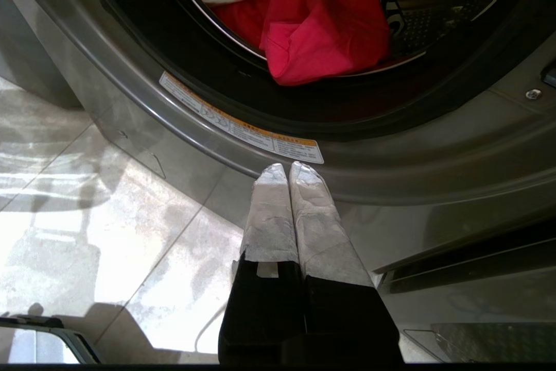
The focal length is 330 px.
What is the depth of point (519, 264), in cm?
34.1
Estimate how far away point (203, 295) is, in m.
0.672
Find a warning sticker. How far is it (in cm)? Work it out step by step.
Pixel: (243, 131)
Edge pixels: (163, 88), (323, 161)
Apparent size = √((323 − 163)² + (161 − 88)²) = 176 px
True size ≈ 24.2 cm
Distance from the camera = focal length × true size / apparent size = 330 × 24.2 / 176 = 45.4 cm
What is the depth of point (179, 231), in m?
0.718
